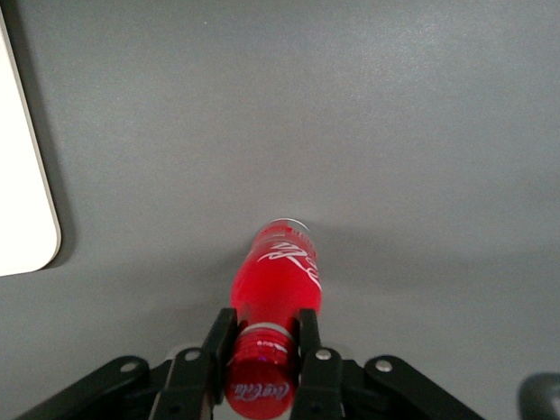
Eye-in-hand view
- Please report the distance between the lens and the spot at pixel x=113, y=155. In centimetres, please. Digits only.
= 29
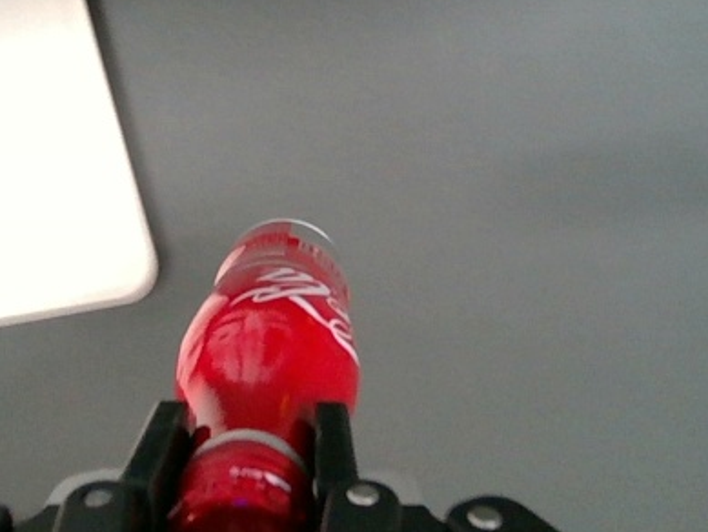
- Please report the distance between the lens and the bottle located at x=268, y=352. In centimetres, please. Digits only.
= 16
